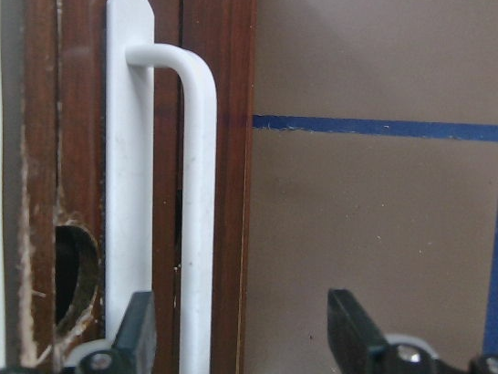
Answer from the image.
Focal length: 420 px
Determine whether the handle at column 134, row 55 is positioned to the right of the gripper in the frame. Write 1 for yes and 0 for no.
0
